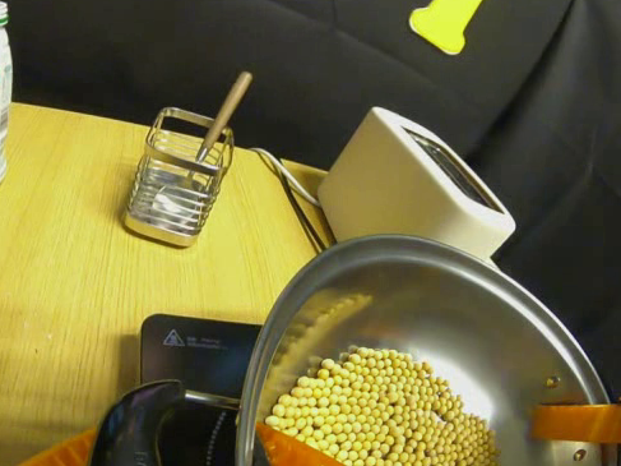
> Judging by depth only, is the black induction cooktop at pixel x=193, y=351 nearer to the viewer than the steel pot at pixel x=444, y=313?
yes
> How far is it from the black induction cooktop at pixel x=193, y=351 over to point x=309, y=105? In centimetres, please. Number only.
57.7
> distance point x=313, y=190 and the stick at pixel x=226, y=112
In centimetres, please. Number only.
22.0
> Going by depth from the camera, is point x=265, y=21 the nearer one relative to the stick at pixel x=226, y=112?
no
